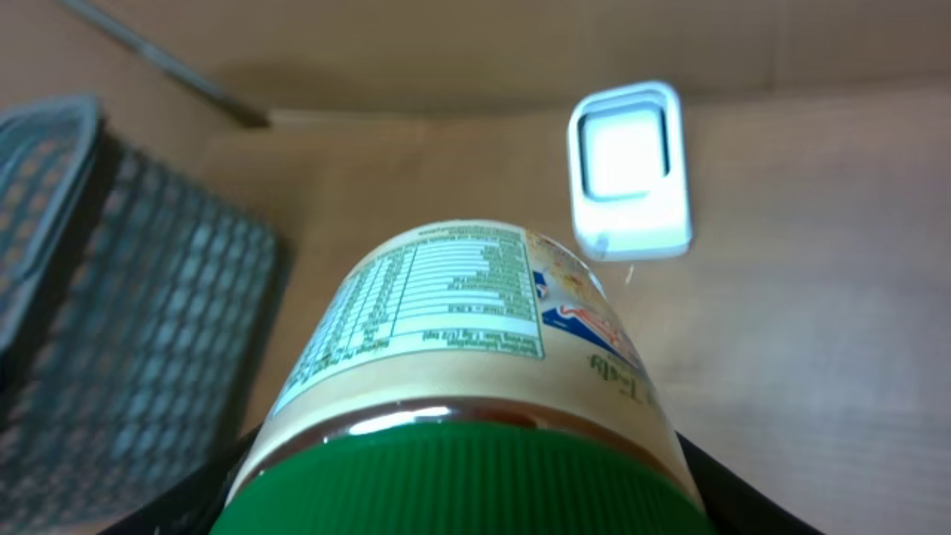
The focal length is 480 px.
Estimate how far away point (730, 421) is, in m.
0.36
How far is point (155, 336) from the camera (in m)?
0.49
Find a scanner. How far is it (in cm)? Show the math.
Pixel: (630, 168)
Edges: (620, 87), (635, 260)
Apparent span = sqrt((635 - 620)^2 + (260 - 87)^2) = 174 px
Actual span ≈ 14.6 cm
Depth = focal length * actual span / apparent span = 480 * 14.6 / 174 = 40.3 cm
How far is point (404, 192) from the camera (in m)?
0.60
